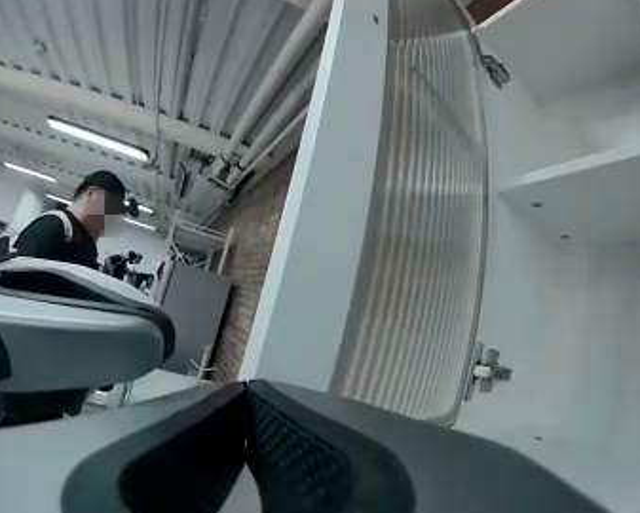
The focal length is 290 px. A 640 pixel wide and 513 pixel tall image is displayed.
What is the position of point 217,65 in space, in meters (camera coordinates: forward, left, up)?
(1.836, 0.716, 1.460)

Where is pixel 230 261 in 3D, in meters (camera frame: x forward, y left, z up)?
(2.880, 0.917, -0.053)

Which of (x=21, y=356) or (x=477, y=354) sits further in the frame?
(x=477, y=354)

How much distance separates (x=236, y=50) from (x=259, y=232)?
4.593 ft

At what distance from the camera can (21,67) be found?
5.538 ft

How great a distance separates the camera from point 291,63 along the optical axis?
127.0 centimetres

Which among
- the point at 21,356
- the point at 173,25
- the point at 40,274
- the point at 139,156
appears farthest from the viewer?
the point at 139,156

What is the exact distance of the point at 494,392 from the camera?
280mm

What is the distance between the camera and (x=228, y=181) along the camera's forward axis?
9.819ft

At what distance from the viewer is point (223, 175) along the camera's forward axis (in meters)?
2.96

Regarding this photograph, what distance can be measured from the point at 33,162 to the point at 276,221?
12.164ft

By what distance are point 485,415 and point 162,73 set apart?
2.80 metres

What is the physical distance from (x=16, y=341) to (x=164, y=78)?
9.110ft

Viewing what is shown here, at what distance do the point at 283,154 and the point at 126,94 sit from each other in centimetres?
180.1

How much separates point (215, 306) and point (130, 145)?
203.8 cm

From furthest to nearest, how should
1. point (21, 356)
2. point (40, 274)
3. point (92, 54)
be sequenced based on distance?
point (92, 54) → point (40, 274) → point (21, 356)

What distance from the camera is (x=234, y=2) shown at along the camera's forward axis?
1.29 meters

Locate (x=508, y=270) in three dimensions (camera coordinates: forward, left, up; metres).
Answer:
(0.311, -0.211, -0.017)

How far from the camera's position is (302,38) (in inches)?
43.49

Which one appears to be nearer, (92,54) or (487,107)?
(487,107)

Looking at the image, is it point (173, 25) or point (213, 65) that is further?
point (213, 65)

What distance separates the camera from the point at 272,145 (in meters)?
2.04

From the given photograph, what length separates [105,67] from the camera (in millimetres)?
1834
